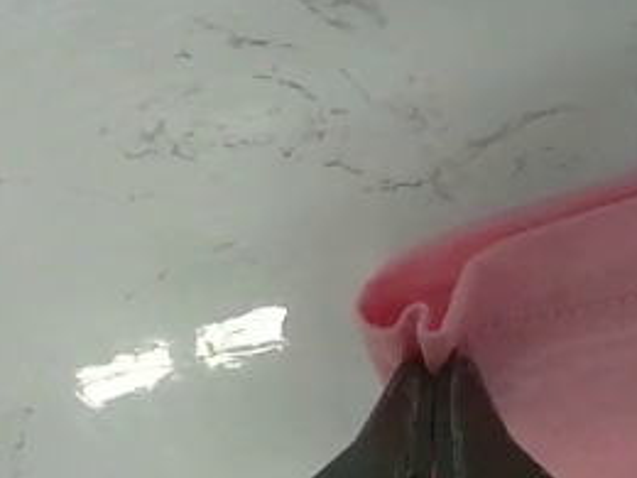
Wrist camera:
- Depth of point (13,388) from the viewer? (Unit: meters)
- around 0.159 meters
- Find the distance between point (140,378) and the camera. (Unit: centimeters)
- around 15.6 centimeters
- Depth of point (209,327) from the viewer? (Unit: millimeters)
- around 152 millimeters
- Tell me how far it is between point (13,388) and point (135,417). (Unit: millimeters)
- around 20 millimeters
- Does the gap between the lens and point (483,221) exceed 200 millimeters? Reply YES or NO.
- NO
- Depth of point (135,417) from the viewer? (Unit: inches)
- around 6.2 inches
